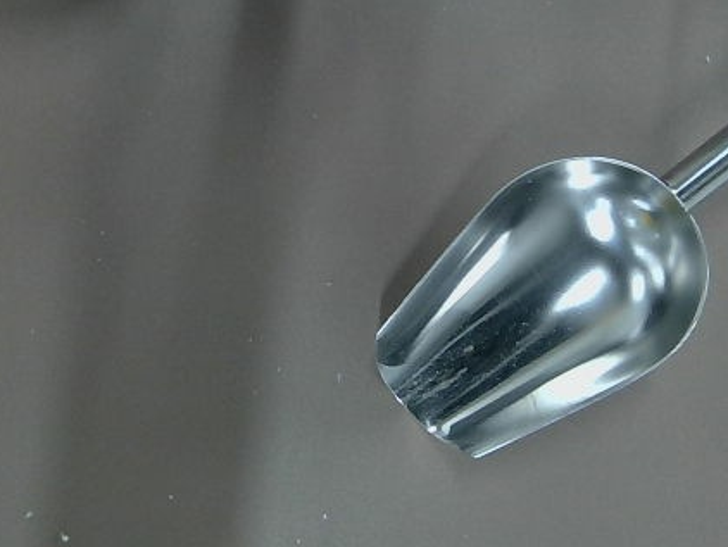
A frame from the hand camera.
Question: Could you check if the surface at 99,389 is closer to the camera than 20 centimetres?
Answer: no

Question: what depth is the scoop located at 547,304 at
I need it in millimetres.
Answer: About 341 millimetres.

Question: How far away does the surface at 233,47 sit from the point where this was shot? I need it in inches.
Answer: That's 14.1 inches.

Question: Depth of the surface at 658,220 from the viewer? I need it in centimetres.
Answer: It's 32.6 centimetres away.

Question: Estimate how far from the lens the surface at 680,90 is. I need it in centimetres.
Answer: Maybe 36.0 centimetres.

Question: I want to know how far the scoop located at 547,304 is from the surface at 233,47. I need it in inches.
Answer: It's about 7.1 inches.

